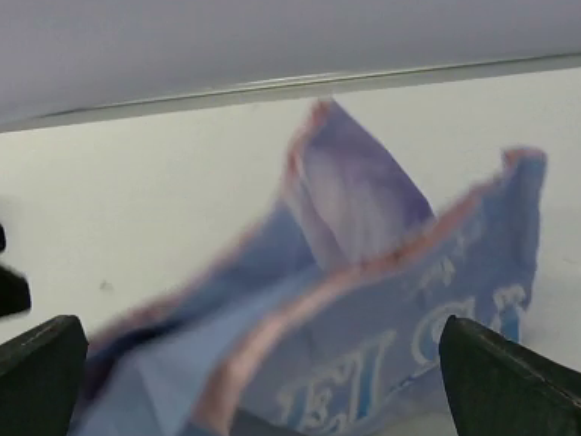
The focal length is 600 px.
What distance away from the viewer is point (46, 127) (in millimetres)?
814

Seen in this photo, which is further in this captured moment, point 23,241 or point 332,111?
point 23,241

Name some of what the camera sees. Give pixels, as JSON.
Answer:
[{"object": "blurred cloth", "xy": [385, 323]}]

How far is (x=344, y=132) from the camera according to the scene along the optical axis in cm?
30.8

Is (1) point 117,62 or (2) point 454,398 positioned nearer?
(2) point 454,398

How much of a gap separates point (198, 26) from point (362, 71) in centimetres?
19.9

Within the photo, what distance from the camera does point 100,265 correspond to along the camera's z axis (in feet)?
2.018

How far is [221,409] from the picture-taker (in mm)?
240

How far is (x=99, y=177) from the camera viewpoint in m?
0.703

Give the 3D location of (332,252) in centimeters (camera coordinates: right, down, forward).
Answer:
(2.0, 1.7, 29.6)

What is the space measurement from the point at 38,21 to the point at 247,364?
622mm

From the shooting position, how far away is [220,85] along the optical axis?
76.7 centimetres

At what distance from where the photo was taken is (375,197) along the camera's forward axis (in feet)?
1.055

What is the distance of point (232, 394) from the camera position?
24.1 cm

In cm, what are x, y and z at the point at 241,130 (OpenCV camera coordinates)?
(-5.8, -10.0, 69.5)

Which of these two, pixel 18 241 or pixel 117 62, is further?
pixel 117 62

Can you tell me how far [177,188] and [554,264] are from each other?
384 mm

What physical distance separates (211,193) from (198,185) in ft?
0.072
